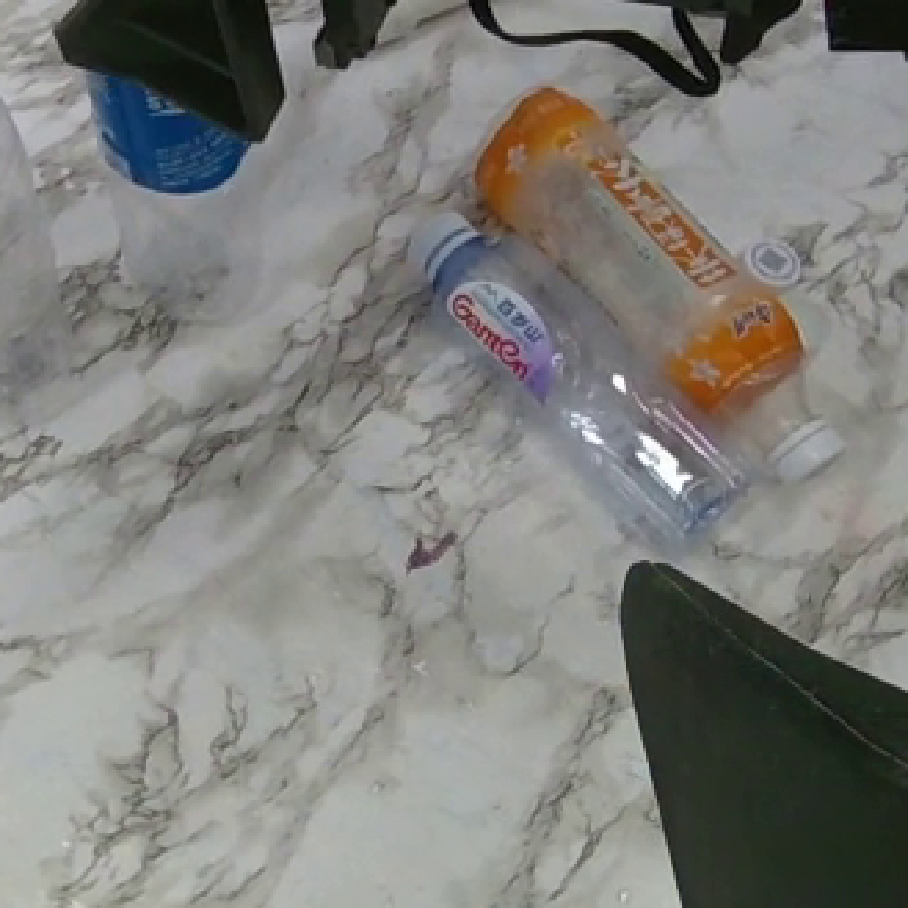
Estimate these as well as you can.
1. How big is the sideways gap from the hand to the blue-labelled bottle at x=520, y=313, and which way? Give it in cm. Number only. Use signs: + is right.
8.0
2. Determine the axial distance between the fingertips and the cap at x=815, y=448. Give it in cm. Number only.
20.6
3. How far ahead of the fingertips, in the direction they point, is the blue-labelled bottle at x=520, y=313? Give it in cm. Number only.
26.0
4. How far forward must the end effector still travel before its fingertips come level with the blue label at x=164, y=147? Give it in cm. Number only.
26.1
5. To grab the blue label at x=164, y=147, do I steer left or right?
left
